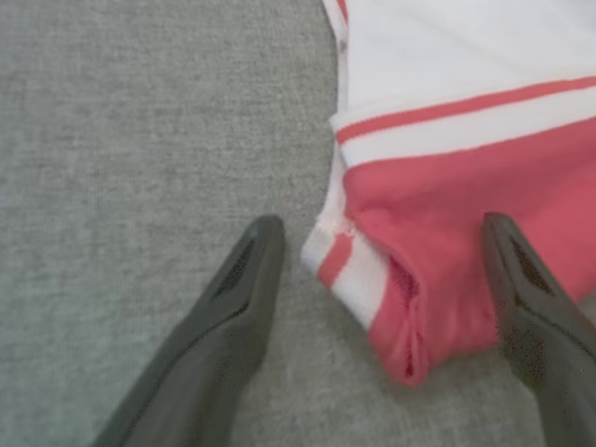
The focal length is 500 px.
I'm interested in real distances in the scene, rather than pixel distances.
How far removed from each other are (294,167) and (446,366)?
0.166 ft

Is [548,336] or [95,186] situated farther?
[95,186]

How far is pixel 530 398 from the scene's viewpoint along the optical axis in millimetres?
88

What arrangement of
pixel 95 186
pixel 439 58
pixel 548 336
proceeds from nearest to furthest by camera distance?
pixel 548 336 → pixel 95 186 → pixel 439 58

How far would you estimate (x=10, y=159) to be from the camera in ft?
0.334

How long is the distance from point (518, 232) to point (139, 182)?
7.4cm

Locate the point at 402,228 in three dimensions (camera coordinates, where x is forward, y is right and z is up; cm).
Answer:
(9.7, 2.1, -0.1)

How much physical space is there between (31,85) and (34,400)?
6.5 centimetres

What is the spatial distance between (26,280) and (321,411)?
5.3 cm

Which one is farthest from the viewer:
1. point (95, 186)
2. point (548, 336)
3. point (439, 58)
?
point (439, 58)

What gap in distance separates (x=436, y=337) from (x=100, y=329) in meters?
0.056

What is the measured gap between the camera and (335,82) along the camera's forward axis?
0.403 feet

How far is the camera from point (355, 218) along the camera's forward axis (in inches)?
3.89

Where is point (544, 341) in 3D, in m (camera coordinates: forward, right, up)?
(0.073, 0.038, -0.018)

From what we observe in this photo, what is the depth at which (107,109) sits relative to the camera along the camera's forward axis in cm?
11.0

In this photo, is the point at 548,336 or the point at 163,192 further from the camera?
the point at 163,192

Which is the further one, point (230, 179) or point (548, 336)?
point (230, 179)

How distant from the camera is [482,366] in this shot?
90mm

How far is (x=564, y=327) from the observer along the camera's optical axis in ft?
0.234

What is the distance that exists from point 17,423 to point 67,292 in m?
0.021

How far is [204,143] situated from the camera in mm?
108

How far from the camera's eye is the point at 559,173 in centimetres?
10.4

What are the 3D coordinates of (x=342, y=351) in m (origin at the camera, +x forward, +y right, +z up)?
(0.090, 0.008, -0.023)
